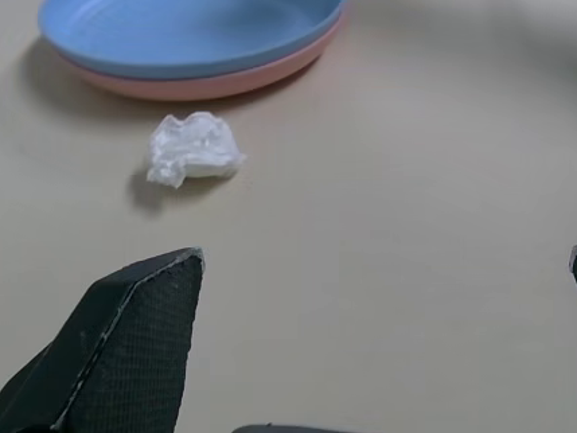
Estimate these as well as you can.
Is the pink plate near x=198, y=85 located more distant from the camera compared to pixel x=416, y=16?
No

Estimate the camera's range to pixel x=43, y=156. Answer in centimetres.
29.8 cm

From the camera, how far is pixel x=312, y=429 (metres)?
0.150 m

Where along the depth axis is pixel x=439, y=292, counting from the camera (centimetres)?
21.3 cm

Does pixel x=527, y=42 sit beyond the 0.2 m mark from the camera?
Yes

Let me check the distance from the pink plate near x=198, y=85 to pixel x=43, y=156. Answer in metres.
0.091 m

